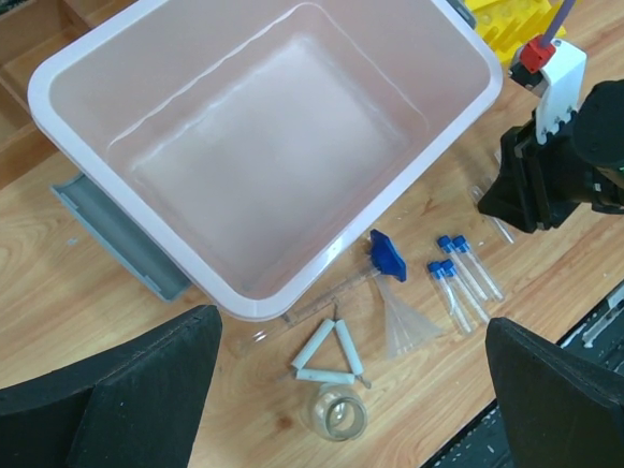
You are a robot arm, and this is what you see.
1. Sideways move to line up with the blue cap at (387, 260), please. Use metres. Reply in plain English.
The lateral offset of the blue cap at (387, 260) from the gripper fingertips is 0.029 m to the right.
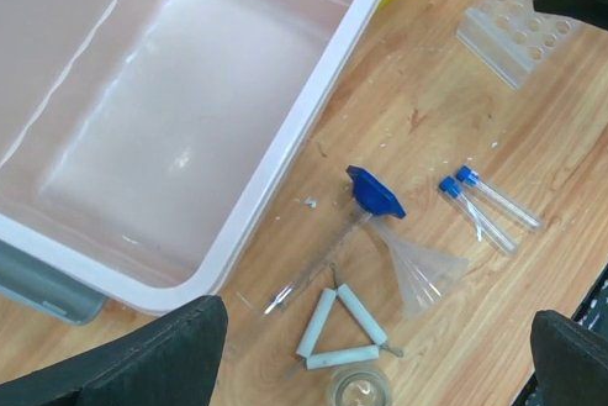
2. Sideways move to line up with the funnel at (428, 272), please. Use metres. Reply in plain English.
The lateral offset of the funnel at (428, 272) from the gripper fingertips is 0.038 m to the right.
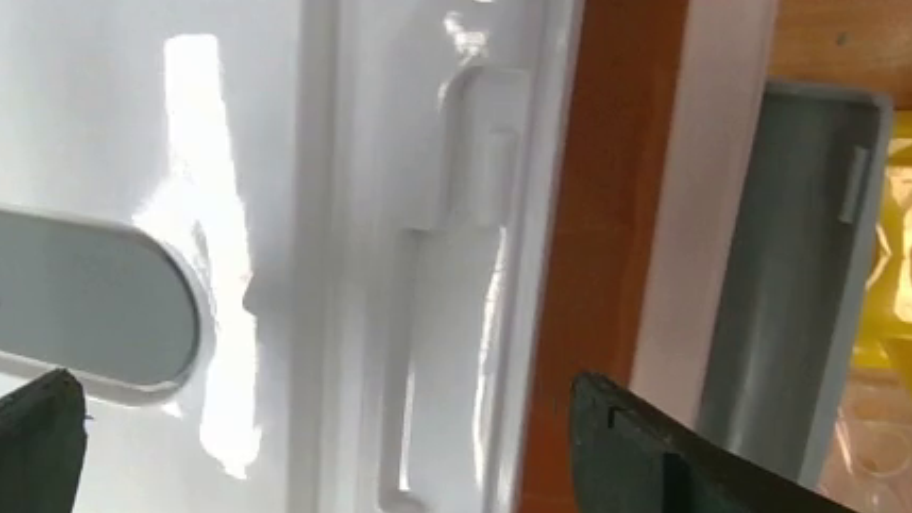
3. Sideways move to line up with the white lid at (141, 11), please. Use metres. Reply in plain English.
The lateral offset of the white lid at (141, 11) from the gripper fingertips is 0.034 m to the left.
